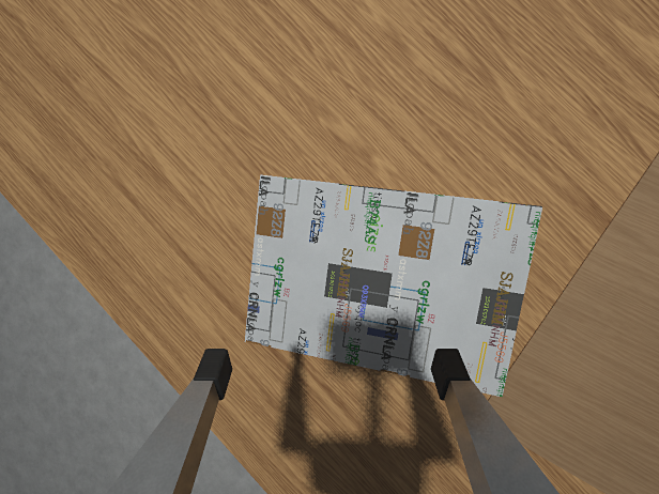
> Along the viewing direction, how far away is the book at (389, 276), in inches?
From where the picture was taken, the book at (389, 276) is about 10.9 inches away.
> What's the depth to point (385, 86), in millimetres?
From the lens, point (385, 86) is about 273 millimetres away.
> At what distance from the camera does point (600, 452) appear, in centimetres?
Measured from the camera, point (600, 452) is 26.7 centimetres away.
